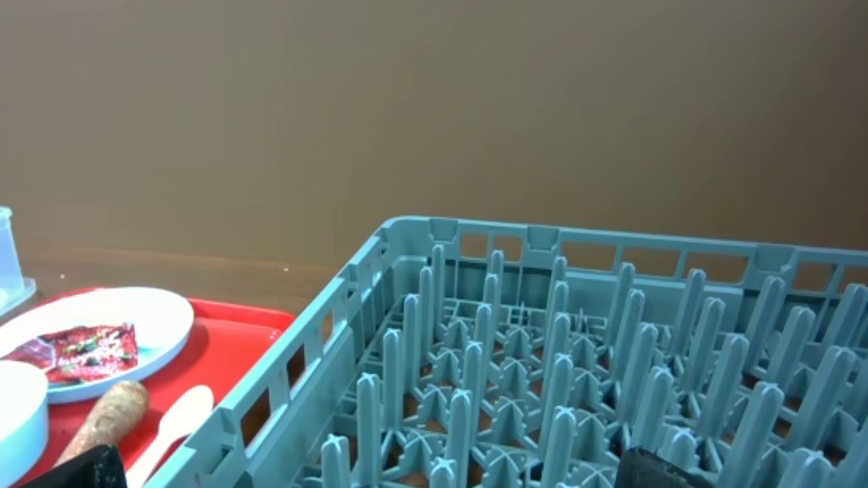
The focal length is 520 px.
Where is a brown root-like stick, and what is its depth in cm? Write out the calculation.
Position in the image: (113, 419)
Edge pixels: (89, 416), (116, 442)
Apparent size = sqrt((116 - 89)^2 + (442 - 416)^2) = 37 px
Actual size ≈ 2.7 cm
Distance = focal length * actual size / apparent size = 520 * 2.7 / 37 = 37.9 cm
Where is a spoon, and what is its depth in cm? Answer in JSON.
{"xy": [179, 420], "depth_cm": 37.9}
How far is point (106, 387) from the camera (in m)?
0.410
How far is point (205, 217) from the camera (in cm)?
68.6
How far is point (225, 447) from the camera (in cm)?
25.7
